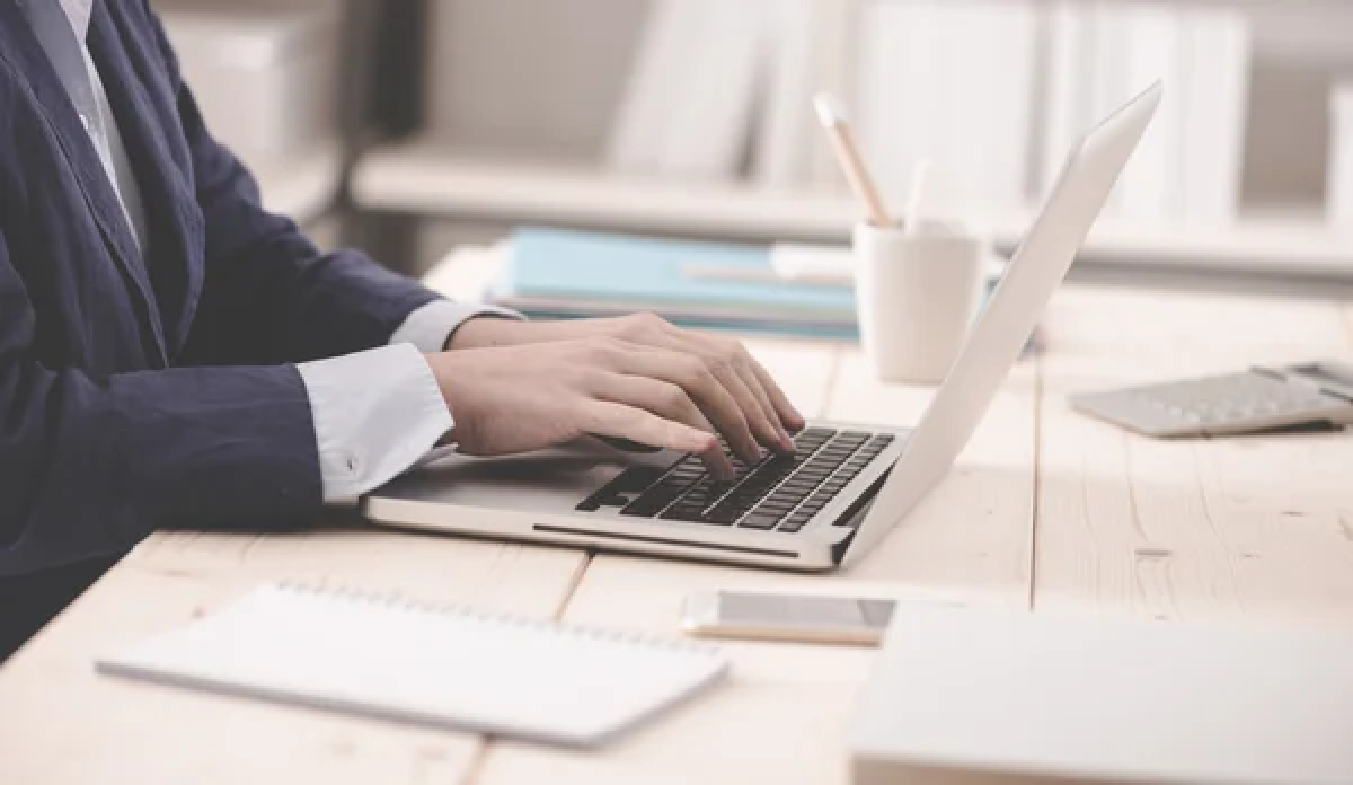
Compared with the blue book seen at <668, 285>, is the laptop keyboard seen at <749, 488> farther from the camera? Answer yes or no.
No
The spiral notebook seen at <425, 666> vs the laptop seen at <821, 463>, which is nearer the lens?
spiral notebook
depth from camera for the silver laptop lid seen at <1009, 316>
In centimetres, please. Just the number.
137.9
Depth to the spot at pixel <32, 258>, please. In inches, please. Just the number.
55.3
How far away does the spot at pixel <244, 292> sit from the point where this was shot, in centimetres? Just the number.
168.2
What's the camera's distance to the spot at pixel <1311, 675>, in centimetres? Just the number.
110.1
